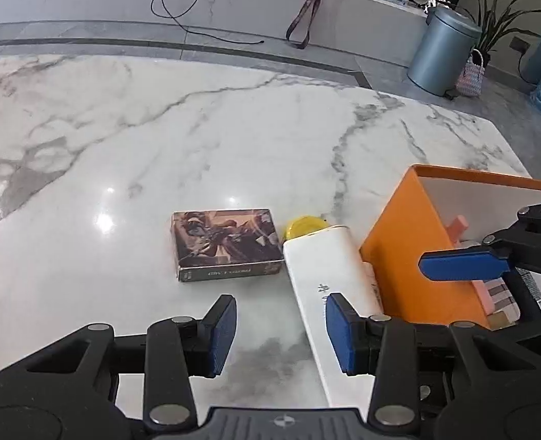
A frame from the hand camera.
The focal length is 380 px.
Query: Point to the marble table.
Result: column 128, row 156
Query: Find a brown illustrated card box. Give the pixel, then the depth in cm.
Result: column 226, row 244, 31.4 cm
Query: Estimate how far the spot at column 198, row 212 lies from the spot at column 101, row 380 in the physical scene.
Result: About 25.9 cm.
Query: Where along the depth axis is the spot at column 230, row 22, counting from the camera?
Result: About 156.0 cm.
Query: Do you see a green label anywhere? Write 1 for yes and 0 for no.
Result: 0
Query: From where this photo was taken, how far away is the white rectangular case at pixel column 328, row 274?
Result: About 28.2 cm.
